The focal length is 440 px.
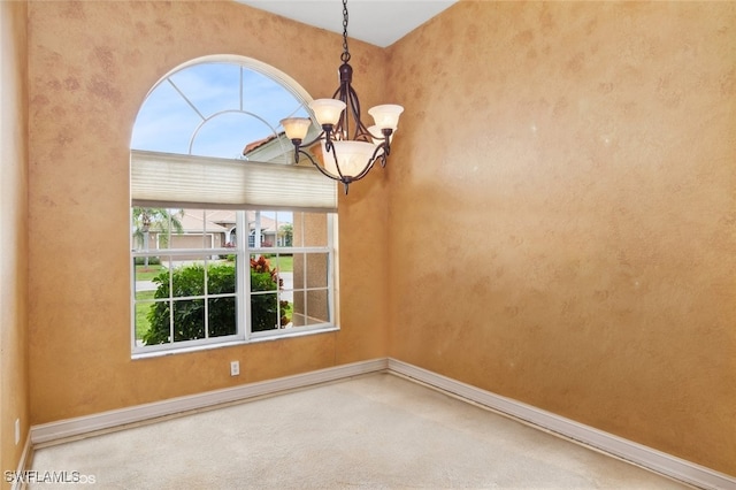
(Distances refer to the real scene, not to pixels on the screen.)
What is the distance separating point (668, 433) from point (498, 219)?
169cm

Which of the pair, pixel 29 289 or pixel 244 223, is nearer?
pixel 29 289

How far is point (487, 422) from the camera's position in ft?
10.3

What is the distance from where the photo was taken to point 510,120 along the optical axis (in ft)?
10.7

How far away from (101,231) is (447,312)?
2745 mm

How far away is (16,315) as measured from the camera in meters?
2.42

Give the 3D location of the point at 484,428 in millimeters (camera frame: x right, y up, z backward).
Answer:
(808, -1270, -3045)

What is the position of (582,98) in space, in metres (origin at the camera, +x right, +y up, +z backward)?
(1.37, 0.94, -2.80)

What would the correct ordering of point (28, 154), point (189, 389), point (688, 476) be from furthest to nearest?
point (189, 389), point (28, 154), point (688, 476)

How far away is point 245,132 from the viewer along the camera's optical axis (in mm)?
3736

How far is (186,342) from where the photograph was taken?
3.54 metres

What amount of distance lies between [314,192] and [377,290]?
1176mm

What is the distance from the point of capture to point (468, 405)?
3.46 metres

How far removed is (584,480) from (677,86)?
7.19 ft

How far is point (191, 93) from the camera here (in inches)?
138

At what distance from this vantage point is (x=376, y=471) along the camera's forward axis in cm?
251

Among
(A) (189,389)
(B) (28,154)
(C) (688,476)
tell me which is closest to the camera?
(C) (688,476)

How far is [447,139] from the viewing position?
149 inches

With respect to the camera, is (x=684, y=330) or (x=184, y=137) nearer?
(x=684, y=330)

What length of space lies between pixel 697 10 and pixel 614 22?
1.40 ft

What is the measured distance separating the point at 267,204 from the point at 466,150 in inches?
68.4

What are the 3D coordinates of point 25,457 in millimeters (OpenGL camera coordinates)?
(-2001, -1241, -2572)
